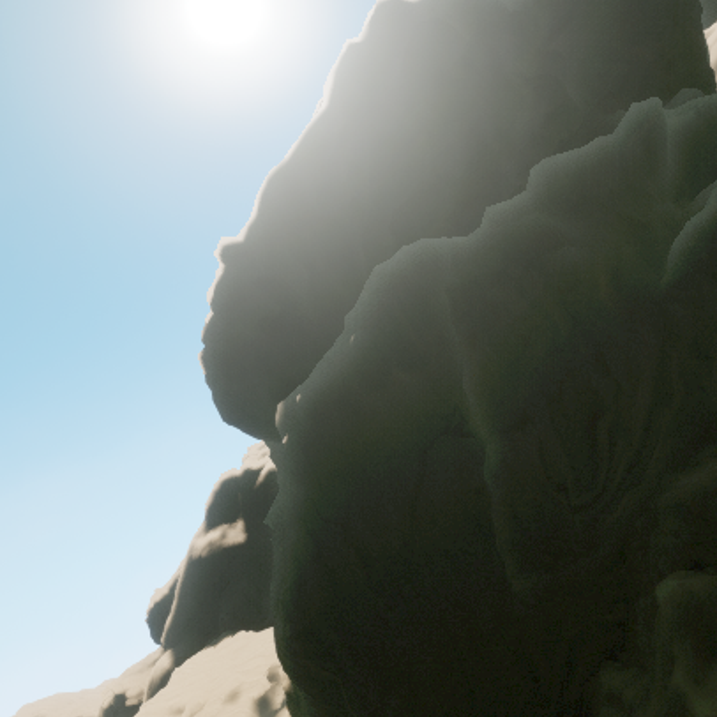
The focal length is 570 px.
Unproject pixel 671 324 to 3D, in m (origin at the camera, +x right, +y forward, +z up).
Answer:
(9.25, 16.95, 1.03)

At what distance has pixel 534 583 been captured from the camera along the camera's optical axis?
53.7ft

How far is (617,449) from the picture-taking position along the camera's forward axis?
50.8 feet

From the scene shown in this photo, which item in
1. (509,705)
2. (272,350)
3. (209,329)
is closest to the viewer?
(509,705)

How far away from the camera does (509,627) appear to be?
58.6 ft

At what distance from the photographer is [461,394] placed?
1870 cm

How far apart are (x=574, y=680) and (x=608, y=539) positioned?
5546 mm

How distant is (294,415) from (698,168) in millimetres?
20287

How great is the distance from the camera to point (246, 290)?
44.9 meters

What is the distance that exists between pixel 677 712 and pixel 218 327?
4169 centimetres

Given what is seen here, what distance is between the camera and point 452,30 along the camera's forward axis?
37065 millimetres

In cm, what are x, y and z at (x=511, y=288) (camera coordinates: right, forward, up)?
(453, 1699, 209)

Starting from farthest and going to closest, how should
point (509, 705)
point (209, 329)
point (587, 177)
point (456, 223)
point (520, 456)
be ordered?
point (209, 329)
point (456, 223)
point (587, 177)
point (509, 705)
point (520, 456)

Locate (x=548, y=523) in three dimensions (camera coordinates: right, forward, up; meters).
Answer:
(5.21, 15.71, -4.55)

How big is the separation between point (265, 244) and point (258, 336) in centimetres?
714

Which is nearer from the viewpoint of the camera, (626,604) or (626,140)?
(626,604)

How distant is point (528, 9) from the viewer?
39.1 m

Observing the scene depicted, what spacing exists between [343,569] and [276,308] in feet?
92.8

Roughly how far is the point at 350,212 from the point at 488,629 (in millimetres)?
25762

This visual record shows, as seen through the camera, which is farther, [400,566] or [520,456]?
[400,566]

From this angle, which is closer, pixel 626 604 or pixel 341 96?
pixel 626 604

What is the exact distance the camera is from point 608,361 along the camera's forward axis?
15.7 metres

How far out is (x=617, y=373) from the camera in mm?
15737
